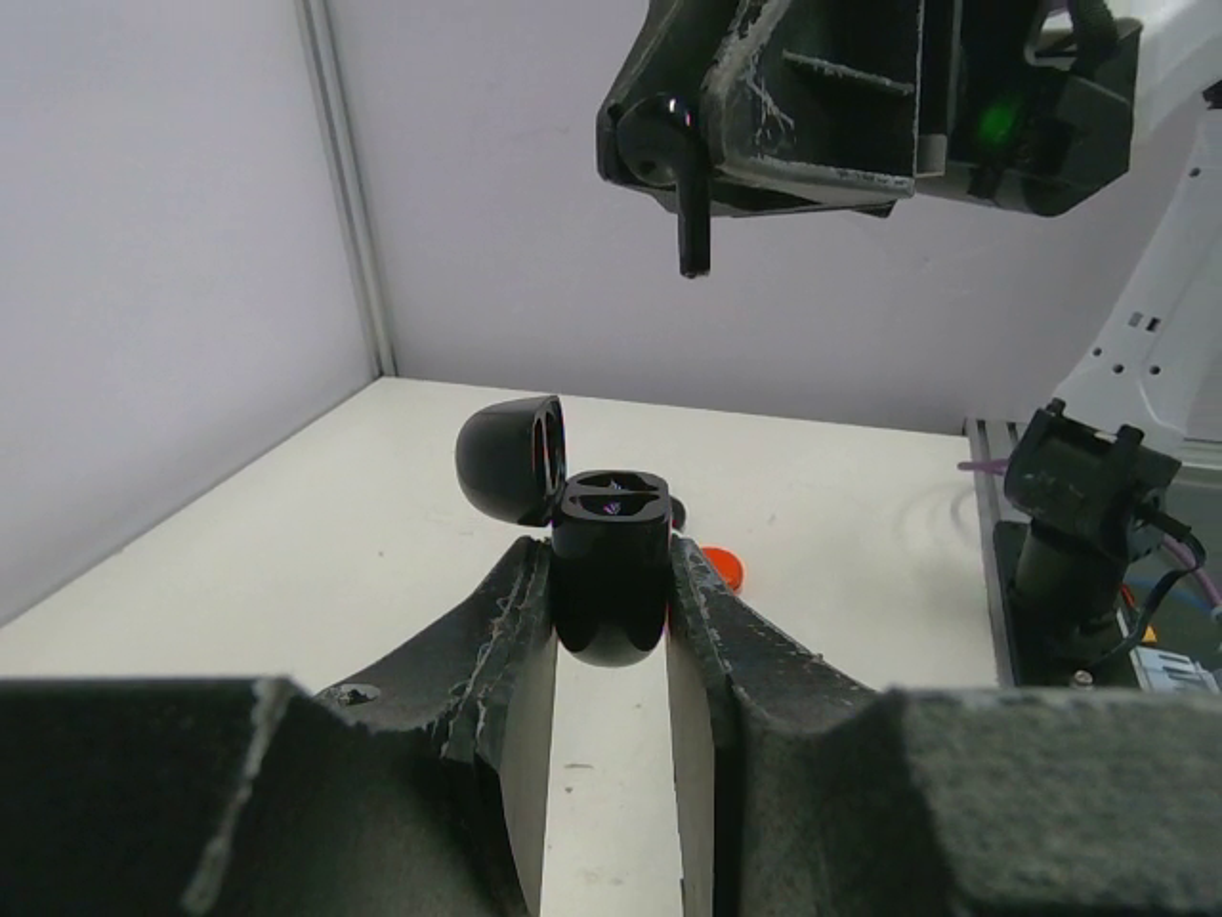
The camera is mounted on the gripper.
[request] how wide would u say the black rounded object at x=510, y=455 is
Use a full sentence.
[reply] A grasp on the black rounded object at x=510, y=455 requires a jaw opening of about 19 mm.
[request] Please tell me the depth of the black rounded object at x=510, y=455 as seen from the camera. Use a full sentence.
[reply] The camera sees the black rounded object at x=510, y=455 at a depth of 125 mm.
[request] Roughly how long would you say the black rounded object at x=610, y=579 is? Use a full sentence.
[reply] The physical length of the black rounded object at x=610, y=579 comes to roughly 34 mm.
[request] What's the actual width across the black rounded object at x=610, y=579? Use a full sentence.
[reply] Width-wise, the black rounded object at x=610, y=579 comes in at 20 mm.
